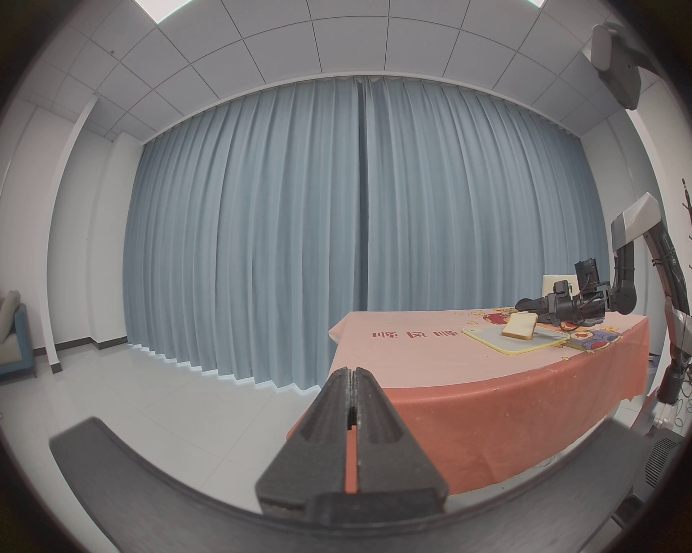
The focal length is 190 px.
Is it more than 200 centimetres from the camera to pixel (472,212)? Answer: no
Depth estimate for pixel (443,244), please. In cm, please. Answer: 124.4 centimetres
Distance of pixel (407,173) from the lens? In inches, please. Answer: 51.0 inches
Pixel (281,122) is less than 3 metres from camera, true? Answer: yes
